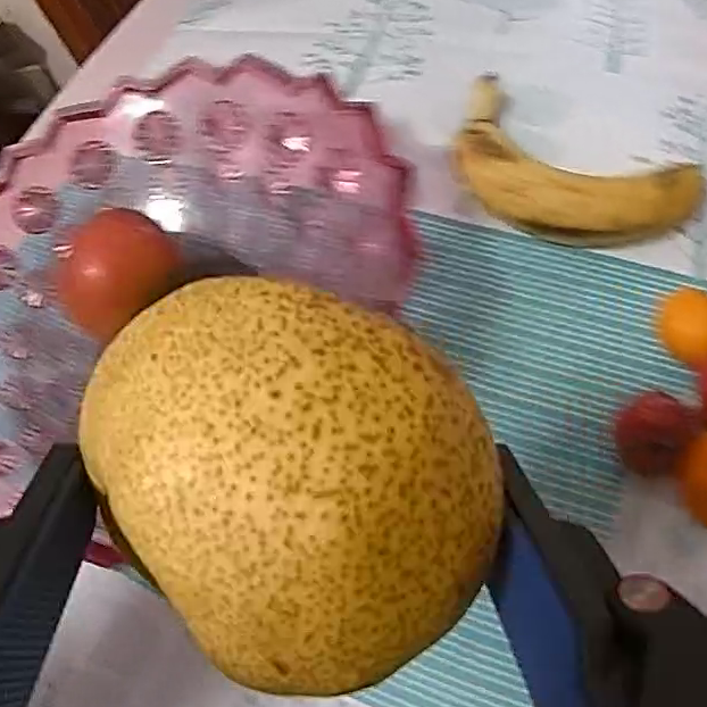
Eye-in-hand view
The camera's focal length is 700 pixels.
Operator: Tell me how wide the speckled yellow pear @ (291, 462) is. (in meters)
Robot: roughly 0.049 meters
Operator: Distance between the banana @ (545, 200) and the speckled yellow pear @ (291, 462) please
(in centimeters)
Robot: roughly 26.8 centimeters
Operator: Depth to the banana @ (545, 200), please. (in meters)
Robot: roughly 0.310 meters
